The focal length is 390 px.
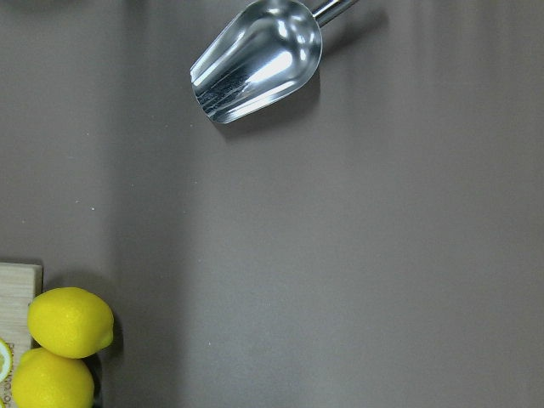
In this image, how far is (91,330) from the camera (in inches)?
15.26

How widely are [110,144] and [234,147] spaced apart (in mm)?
137

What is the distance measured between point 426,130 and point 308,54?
0.507 feet

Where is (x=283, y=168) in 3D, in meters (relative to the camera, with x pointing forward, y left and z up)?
(0.436, -0.012, 0.038)

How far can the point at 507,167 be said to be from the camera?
0.435 metres

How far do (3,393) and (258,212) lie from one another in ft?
1.120

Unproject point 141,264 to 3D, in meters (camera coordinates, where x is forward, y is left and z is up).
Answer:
(0.439, 0.147, -0.069)

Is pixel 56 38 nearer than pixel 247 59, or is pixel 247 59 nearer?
pixel 247 59

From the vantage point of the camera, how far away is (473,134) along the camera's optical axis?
43.5cm

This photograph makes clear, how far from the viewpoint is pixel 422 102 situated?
0.434m

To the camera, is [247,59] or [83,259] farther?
[83,259]

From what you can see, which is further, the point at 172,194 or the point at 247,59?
the point at 172,194

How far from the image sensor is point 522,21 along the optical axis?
433 millimetres

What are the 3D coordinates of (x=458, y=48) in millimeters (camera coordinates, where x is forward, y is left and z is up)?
(433, -205, 170)

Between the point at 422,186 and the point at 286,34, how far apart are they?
0.220m

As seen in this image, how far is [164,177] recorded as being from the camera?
0.437 metres

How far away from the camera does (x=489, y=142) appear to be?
0.435 meters

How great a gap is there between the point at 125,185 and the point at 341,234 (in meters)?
0.246

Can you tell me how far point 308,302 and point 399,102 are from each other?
24.4 cm

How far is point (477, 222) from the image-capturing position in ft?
1.432

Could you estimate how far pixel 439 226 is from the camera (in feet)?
1.433
